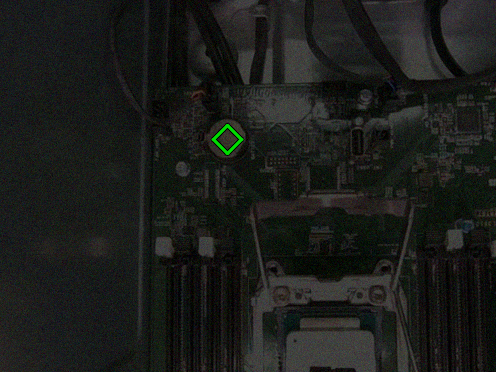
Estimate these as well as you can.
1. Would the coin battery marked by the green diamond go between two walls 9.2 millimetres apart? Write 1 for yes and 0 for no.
0
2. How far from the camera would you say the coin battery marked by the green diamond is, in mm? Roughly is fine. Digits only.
202
